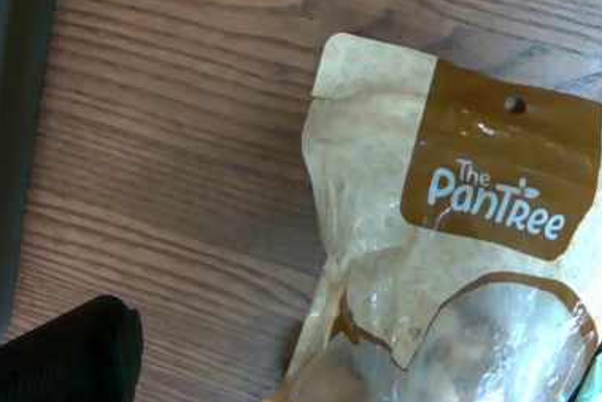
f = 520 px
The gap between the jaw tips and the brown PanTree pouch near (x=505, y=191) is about 10 centimeters.
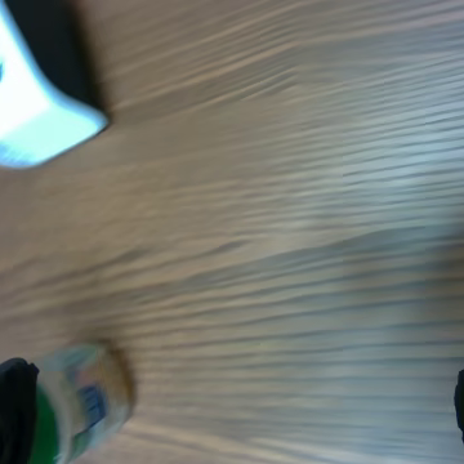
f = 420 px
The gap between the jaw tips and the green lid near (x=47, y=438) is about 19 centimeters.
